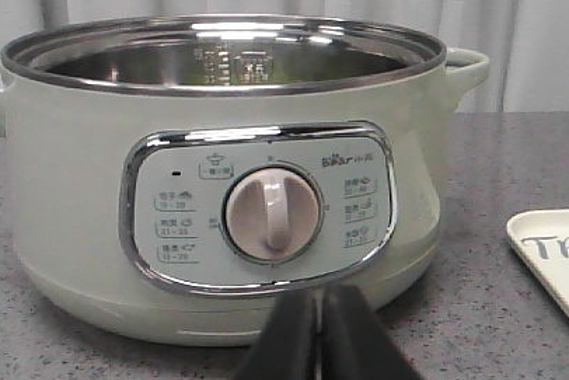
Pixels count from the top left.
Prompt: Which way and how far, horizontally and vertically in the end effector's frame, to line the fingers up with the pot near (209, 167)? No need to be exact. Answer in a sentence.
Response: Aligning the claw with the pot near (209, 167) in the gripper frame takes 0.04 metres to the left and 0.03 metres down.

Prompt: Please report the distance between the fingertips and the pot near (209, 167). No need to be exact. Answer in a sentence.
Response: The gap from the gripper tips to the pot near (209, 167) is around 0.17 metres.

